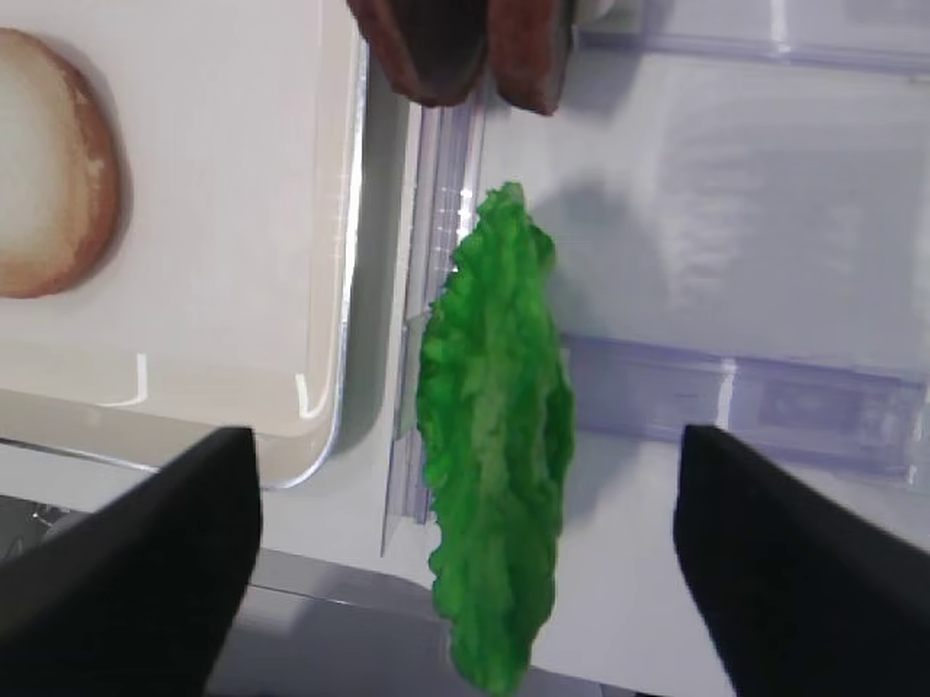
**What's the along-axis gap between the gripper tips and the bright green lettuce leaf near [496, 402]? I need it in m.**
0.033 m

